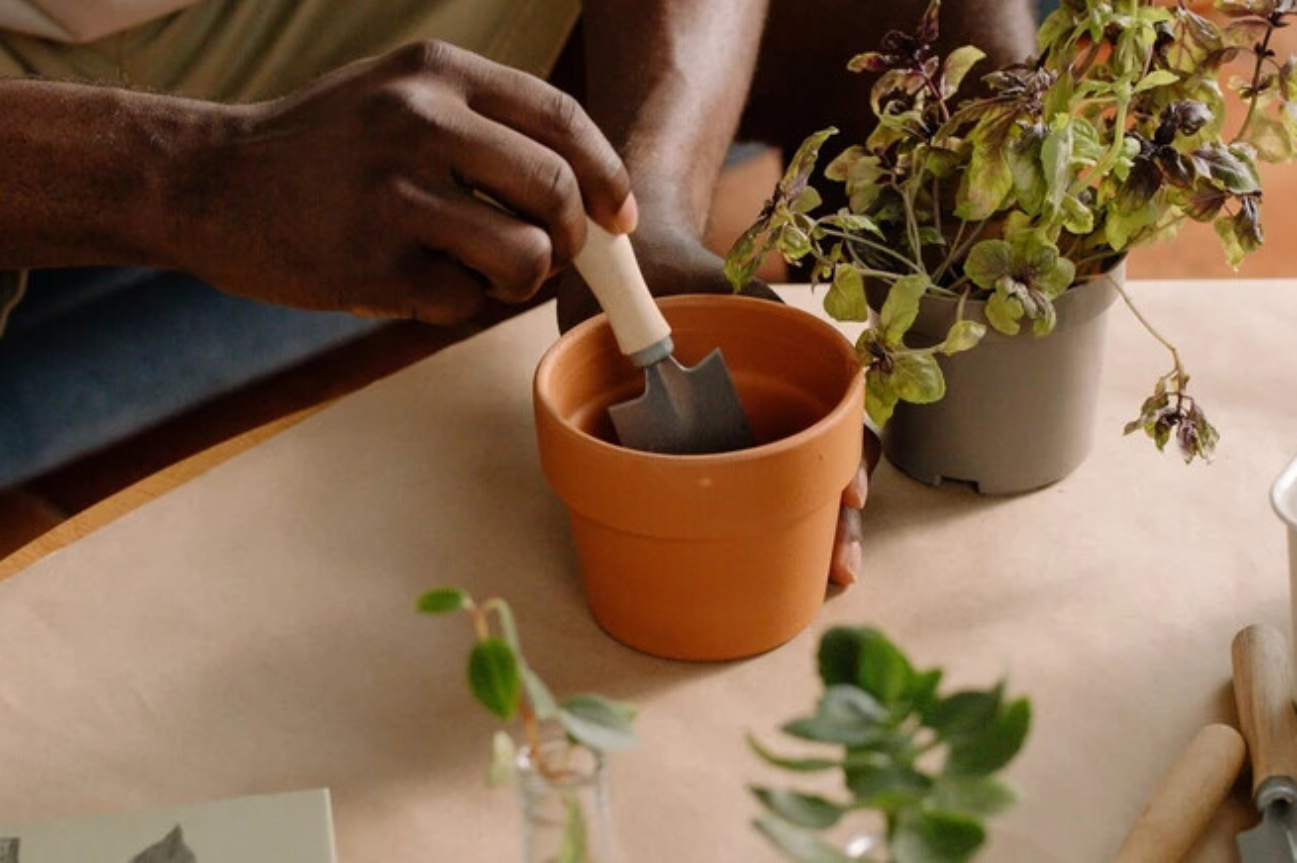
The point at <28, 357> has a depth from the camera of 5.6 ft.
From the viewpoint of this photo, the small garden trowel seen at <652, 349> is 3.9 ft away.
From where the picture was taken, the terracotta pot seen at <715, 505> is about 3.7 ft away.
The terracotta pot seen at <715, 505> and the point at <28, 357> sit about 2.3 ft from each other.
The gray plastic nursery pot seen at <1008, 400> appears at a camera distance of 4.1 ft.
